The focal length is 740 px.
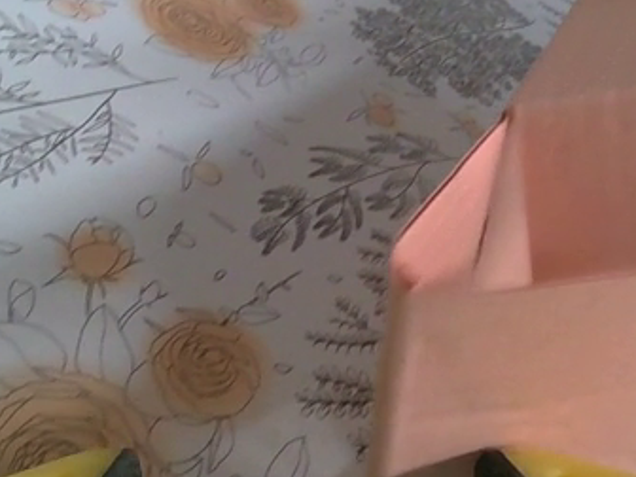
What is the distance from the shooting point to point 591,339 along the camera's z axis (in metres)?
0.088

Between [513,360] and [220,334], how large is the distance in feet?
0.356

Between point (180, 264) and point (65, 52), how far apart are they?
0.273ft

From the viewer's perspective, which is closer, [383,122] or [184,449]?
[184,449]

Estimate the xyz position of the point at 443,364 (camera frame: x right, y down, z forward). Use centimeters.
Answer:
(1.4, 1.4, 8.4)

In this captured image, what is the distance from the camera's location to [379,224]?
0.784ft

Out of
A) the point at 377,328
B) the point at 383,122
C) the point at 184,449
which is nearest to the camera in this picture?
the point at 184,449

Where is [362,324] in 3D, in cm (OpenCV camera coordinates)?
(1.2, 2.4, 20.7)

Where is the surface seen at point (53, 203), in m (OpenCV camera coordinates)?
(-0.067, -0.009, 0.185)

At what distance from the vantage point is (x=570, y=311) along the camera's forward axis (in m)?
0.085

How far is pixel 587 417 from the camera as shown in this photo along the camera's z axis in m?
0.093

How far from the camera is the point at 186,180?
0.212m

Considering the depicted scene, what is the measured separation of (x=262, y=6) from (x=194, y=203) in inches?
4.77

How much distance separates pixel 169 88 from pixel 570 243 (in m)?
0.161

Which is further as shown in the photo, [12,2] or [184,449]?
[12,2]

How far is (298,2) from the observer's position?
12.20 inches

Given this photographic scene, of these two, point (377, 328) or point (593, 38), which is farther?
point (377, 328)

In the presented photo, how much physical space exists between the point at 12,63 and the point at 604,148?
0.172 metres

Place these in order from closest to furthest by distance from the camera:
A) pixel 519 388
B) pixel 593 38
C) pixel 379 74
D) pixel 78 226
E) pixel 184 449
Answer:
pixel 519 388 → pixel 593 38 → pixel 184 449 → pixel 78 226 → pixel 379 74

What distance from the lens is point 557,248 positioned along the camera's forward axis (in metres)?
0.109

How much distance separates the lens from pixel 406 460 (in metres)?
0.089

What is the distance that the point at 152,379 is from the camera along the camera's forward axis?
0.167 m

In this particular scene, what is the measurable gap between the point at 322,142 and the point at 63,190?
9.5 centimetres
